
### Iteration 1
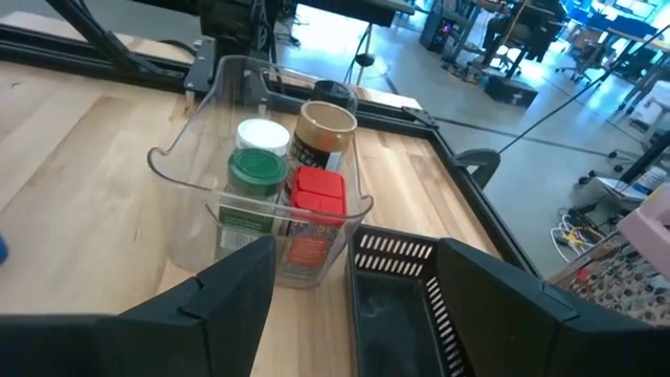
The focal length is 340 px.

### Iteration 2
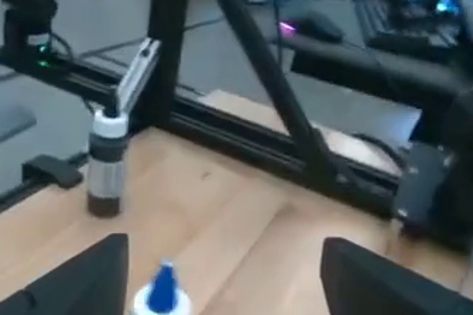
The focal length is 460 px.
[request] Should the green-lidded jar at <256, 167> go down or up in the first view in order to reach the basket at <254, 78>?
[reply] up
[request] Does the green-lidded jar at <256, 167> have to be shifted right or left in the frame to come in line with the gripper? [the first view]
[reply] right
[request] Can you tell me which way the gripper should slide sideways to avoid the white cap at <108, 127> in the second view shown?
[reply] right
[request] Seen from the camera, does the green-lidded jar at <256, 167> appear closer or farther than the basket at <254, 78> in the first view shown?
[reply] closer
